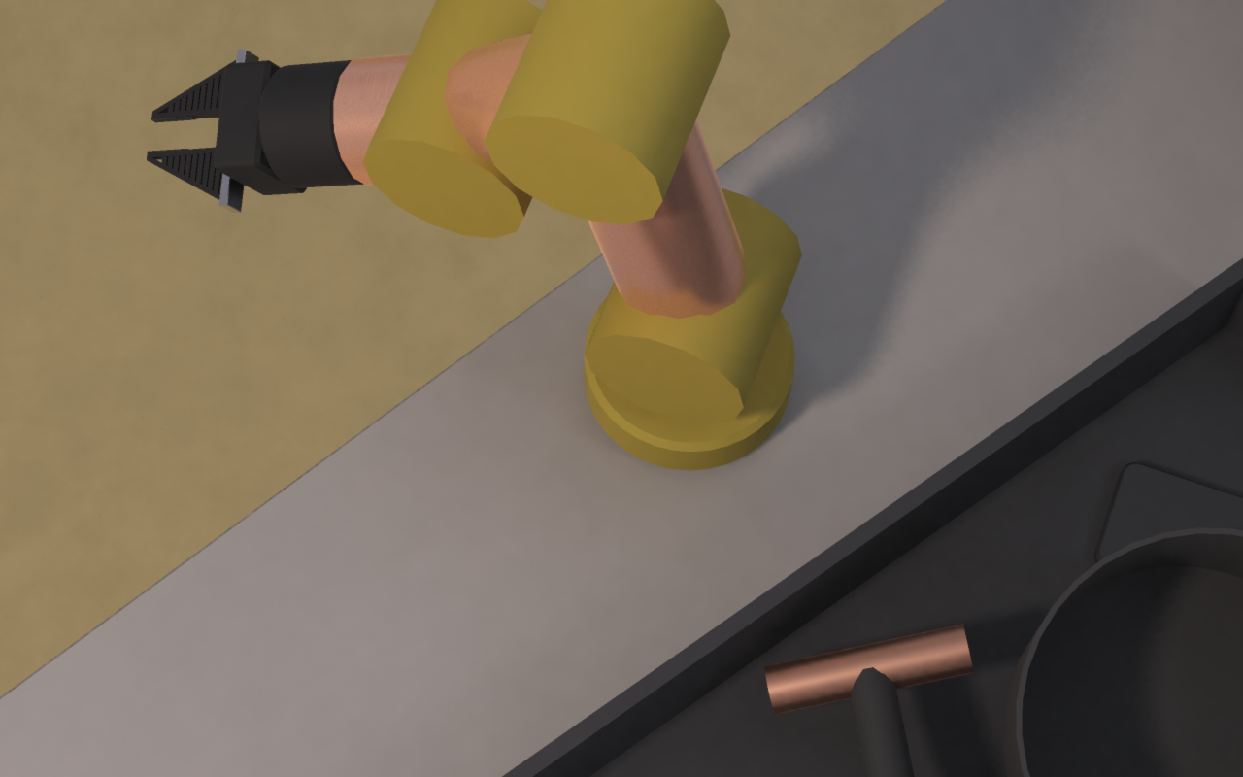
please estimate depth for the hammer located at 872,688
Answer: It's 153 cm away.
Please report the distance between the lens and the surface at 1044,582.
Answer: Its depth is about 163 cm.
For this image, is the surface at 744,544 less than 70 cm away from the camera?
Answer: No.
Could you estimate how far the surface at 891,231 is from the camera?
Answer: The camera is 173 cm from the surface at 891,231.
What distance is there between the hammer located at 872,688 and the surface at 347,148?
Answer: 41 cm or so.
